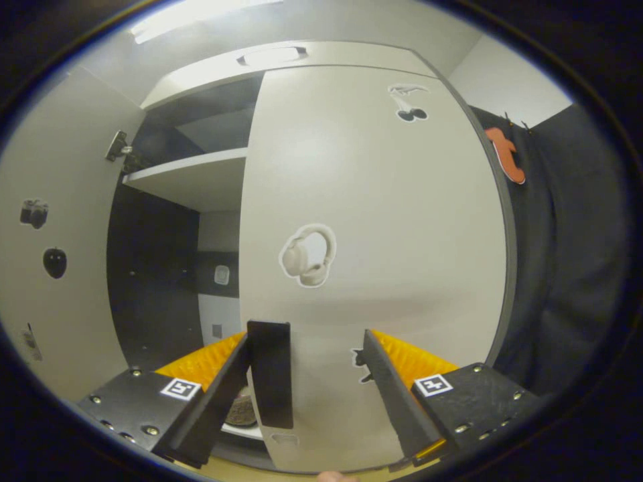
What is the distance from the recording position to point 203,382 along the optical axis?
6.9cm

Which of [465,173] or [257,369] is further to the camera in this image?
[465,173]

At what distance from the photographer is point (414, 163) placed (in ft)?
0.553

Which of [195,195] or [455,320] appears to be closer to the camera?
[455,320]

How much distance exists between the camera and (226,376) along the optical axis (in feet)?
0.270

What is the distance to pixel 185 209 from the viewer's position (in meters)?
0.395

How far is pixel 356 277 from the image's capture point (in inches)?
6.34

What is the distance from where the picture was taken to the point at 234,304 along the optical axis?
0.446 m

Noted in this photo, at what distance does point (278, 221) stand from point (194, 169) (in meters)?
0.161

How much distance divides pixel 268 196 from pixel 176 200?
300mm

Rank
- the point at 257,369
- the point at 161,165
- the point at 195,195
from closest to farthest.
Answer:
the point at 257,369, the point at 161,165, the point at 195,195

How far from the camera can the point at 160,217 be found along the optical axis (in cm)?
31.3

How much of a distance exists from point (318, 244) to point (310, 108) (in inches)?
6.21

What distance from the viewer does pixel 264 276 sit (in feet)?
0.534

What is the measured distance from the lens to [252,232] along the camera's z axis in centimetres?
16.6

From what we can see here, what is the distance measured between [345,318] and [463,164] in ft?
0.648

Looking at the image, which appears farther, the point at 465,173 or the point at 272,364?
the point at 465,173

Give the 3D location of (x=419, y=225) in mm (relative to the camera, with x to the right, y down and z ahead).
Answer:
(81, -15, 163)

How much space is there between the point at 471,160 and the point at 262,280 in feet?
0.789

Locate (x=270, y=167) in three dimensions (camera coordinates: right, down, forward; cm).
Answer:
(-4.3, -7.3, 17.2)

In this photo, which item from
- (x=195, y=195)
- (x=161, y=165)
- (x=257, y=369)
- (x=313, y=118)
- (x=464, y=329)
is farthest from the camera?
(x=195, y=195)

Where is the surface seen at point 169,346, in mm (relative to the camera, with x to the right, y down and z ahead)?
(-300, 240, 297)

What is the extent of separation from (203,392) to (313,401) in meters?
0.141
